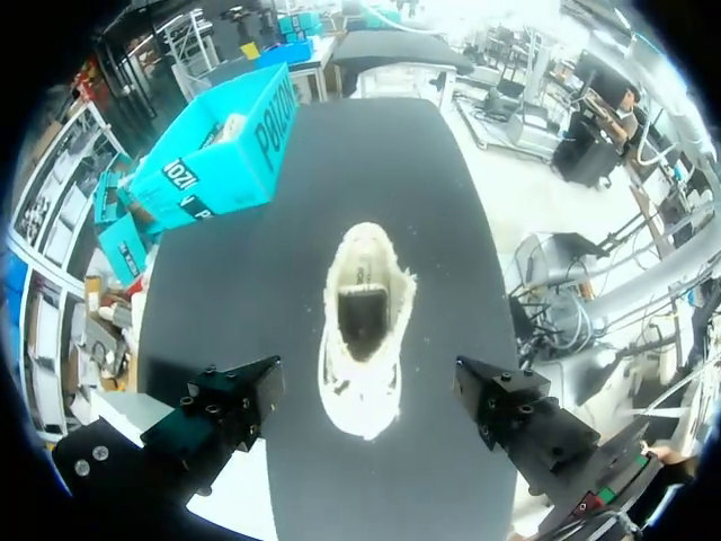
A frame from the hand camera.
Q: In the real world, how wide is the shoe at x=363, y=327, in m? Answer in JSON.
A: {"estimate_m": 0.073}
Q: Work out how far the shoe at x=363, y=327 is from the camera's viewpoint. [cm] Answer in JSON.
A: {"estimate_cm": 24.5}
